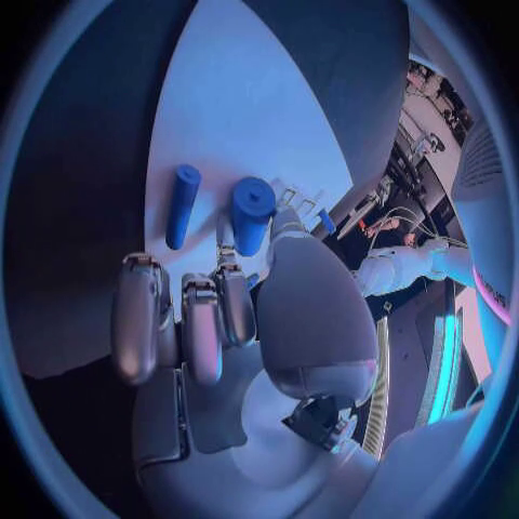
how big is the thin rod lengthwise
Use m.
0.049 m

